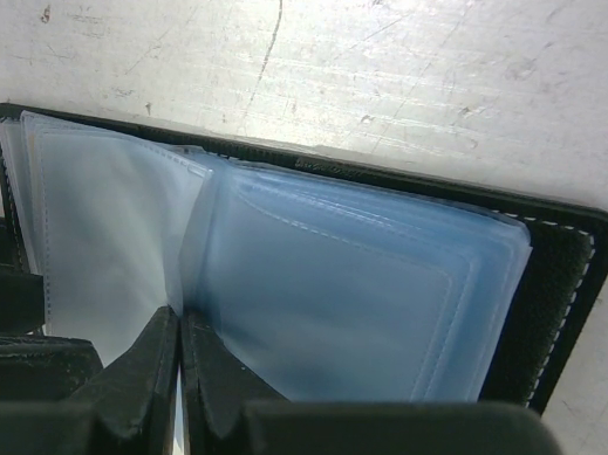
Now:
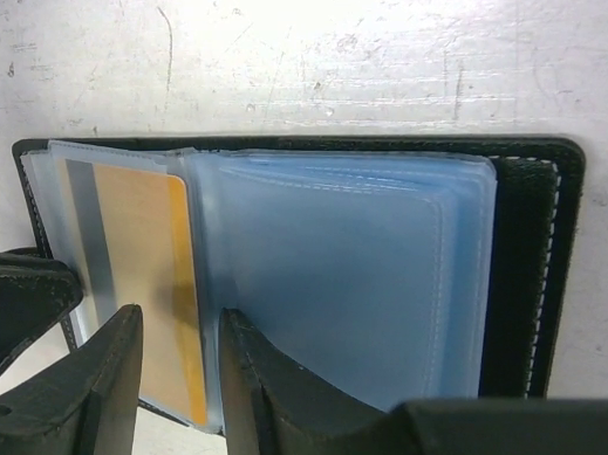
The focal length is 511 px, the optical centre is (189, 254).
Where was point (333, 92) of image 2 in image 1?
[483, 123]
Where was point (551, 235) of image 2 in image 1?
moved
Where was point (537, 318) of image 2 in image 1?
moved
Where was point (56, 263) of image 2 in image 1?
moved
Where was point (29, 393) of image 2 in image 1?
on the gripper
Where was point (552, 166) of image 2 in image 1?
moved
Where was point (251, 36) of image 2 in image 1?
[391, 36]
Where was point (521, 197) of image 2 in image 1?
moved
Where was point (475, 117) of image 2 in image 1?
out of view
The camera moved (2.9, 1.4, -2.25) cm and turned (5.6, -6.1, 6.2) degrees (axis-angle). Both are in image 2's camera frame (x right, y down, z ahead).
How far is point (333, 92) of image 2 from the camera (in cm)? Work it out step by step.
Match in image 1: (483, 123)
Lens distortion: small
With the camera's turn undone = (483, 123) rotated by (-5.6, 6.1, -6.2) degrees = (538, 133)
Shift in x = 538 − 333 = 205 px
Pixels from centre = 538 − 189 = 349 px
Depth = (focal length × move right − pixels from centre × move ahead) / shift = (511 × 2.9 − 349 × (-2.25)) / 205 = (1481.9 − (-785.25)) / 205 = 2267.15 / 205 = 11.1 cm
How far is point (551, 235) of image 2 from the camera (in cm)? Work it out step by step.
Match in image 1: it moved, so can't triangulate
Depth by eye ≈ 9.2 cm
